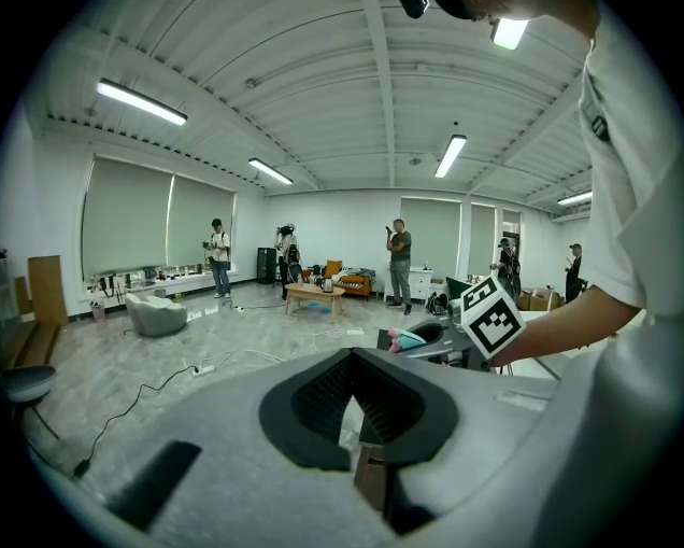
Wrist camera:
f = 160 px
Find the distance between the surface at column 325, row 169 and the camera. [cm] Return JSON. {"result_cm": 327.2}
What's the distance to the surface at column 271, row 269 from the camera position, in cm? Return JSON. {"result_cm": 451.0}
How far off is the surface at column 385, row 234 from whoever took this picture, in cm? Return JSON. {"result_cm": 391.4}
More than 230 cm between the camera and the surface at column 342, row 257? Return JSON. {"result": true}
